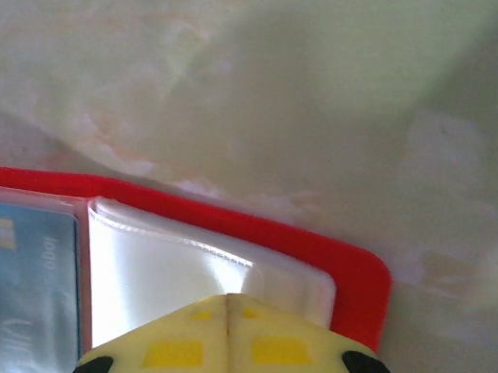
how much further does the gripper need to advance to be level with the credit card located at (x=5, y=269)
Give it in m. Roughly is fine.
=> about 0.03 metres
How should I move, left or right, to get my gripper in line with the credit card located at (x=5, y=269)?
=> left
